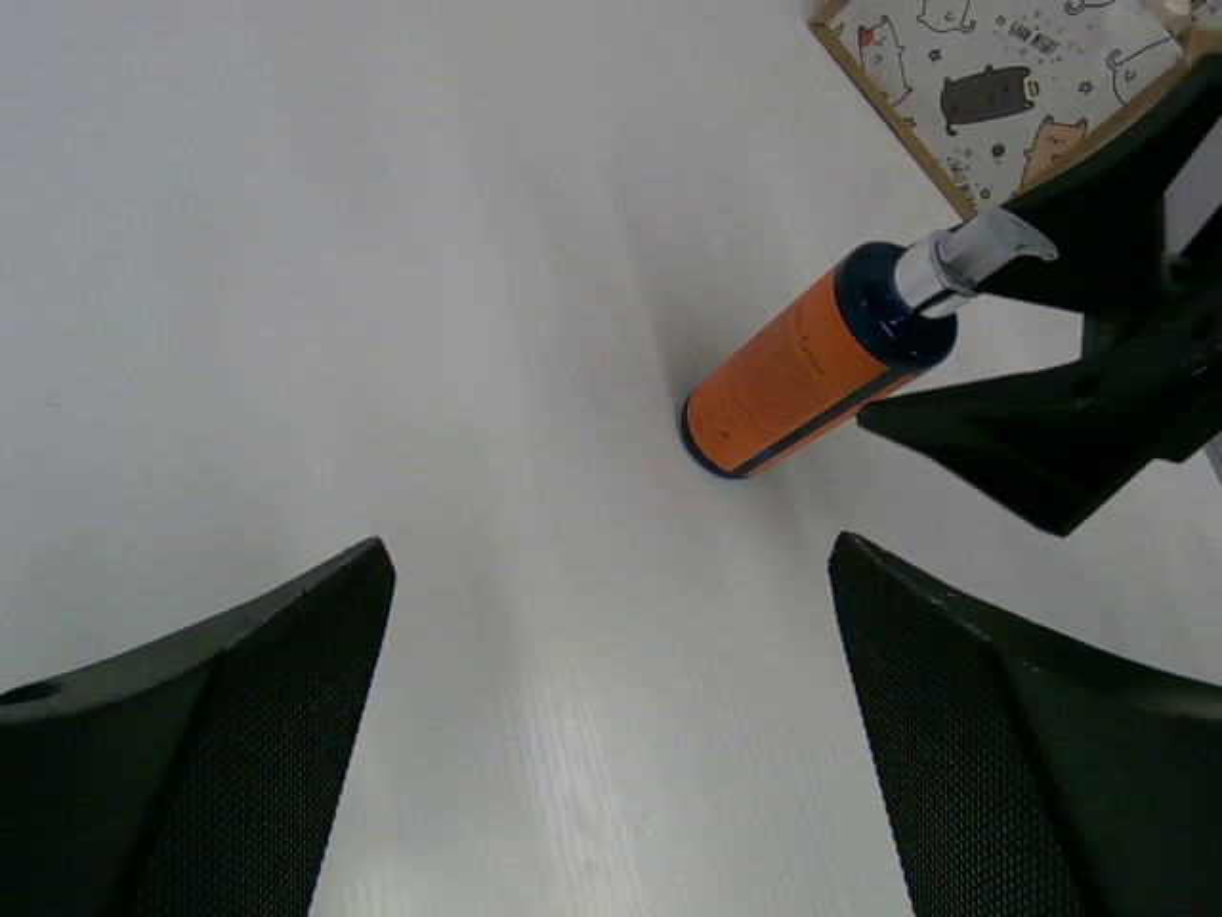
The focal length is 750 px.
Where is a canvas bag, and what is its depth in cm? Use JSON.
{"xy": [993, 79], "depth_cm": 52.4}
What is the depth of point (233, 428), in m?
0.298
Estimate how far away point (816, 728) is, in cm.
35.9
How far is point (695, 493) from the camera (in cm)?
37.9
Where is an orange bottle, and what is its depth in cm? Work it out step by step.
Position in the image: (802, 373)
Opposite edges: (709, 469), (1007, 212)
Size in pixels = √((1007 − 709)² + (469 − 212)²) = 394 px
Real size ≈ 17.6 cm
Distance = focal length × real size / size in pixels = 750 × 17.6 / 394 = 33.5 cm
